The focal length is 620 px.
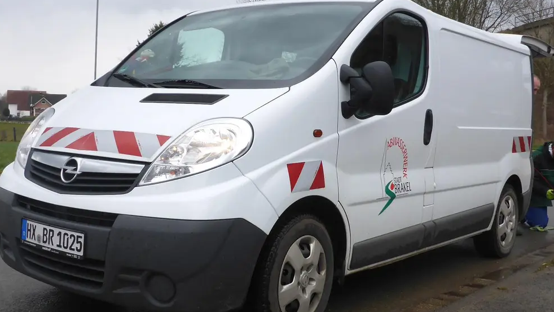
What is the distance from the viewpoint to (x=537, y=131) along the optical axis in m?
41.9

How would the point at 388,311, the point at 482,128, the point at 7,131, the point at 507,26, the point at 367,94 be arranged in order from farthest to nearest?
the point at 507,26 → the point at 7,131 → the point at 482,128 → the point at 388,311 → the point at 367,94

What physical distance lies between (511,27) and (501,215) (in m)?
33.9

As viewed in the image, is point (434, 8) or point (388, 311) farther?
point (434, 8)

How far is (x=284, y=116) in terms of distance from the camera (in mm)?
3218

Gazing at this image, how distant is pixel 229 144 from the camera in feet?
9.93

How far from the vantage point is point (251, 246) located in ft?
9.85

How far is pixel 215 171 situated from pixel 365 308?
181 centimetres

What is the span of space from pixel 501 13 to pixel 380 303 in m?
36.3

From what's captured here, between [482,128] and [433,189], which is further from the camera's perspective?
[482,128]

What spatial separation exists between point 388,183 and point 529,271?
91.6 inches

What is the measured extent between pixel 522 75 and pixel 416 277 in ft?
8.37

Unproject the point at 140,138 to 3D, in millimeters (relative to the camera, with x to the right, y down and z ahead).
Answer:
(-686, -88, 3090)

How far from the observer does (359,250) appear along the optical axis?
3.75 meters

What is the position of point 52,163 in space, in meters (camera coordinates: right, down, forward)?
(-1.19, 0.04, 3.27)

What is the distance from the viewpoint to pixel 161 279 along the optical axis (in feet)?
9.60

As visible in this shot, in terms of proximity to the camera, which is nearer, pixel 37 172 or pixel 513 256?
pixel 37 172

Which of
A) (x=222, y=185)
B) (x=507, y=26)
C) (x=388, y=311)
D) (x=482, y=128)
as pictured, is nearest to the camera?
(x=222, y=185)

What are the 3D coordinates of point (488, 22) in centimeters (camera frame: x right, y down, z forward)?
(1279, -806, 3743)

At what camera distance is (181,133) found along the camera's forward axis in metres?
3.05

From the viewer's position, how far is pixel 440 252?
6.31 m

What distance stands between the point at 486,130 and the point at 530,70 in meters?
1.57

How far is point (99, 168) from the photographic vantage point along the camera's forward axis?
3063 mm
